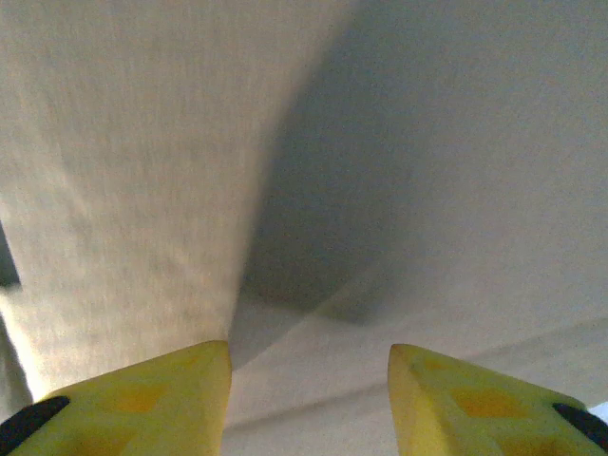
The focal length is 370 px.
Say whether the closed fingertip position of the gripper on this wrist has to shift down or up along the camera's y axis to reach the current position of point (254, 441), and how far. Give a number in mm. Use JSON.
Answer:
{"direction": "down", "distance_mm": 30}

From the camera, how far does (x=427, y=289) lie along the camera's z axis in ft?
0.38

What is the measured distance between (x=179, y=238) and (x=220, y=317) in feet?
0.08

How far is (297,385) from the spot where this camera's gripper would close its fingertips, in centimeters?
2.2

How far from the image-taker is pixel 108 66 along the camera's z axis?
3.12 inches

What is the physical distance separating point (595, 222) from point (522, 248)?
0.03m

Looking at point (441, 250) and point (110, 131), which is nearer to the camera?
point (110, 131)

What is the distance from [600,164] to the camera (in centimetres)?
12.5

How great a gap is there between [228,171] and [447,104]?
0.210 ft

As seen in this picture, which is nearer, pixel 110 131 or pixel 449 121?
pixel 110 131

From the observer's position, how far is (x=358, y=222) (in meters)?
0.10

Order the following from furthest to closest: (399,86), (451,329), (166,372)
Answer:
(451,329) > (399,86) > (166,372)

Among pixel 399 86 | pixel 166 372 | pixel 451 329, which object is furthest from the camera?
pixel 451 329

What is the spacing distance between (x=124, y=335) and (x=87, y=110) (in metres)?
0.05

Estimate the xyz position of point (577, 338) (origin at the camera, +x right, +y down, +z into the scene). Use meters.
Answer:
(0.105, 0.043, 0.141)

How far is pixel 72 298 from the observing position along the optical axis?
0.09m

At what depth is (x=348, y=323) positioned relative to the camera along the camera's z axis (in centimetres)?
11.0

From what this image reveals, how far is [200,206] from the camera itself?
91mm

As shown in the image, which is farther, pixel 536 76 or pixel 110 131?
pixel 536 76

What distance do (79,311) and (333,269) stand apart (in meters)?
0.07

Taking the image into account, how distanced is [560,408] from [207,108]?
91mm

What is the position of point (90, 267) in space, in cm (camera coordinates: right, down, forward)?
(-5.1, 0.9, 8.7)

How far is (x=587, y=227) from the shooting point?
13.0 cm

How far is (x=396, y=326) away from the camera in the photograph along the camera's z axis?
116 mm

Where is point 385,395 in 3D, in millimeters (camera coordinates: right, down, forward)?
(27, 55, 120)

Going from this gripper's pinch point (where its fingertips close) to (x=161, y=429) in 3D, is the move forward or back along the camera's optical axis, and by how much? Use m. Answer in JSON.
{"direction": "back", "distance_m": 0.037}

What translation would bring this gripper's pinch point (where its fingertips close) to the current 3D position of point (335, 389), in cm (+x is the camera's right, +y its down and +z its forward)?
(0.9, 1.6, 2.1)
